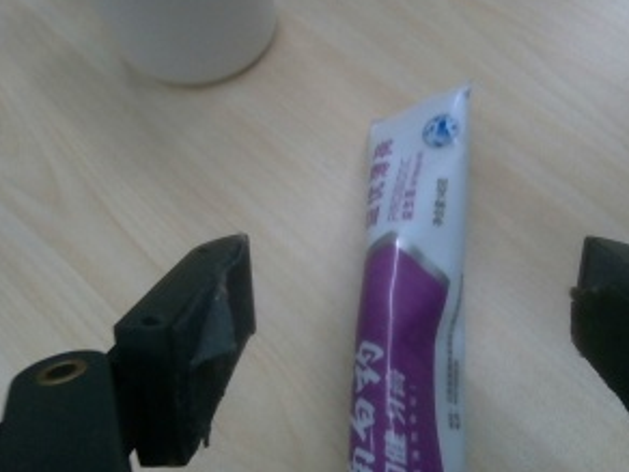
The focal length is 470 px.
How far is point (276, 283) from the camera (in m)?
0.164
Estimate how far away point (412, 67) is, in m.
0.208
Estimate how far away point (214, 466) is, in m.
0.139
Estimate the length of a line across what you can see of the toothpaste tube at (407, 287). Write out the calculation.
Actual span ~ 3.0 cm
Endpoints: (362, 287), (459, 288)
Apparent span = sqrt((459 - 362)**2 + (288 - 287)**2) = 97 px
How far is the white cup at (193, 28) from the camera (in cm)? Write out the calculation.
Actual span ~ 6.2 cm
Endpoints: (110, 28), (272, 28)
Apparent span = 272 - 110 = 162 px
Distance = focal length * actual span / apparent span = 470 * 6.2 / 162 = 18.0 cm
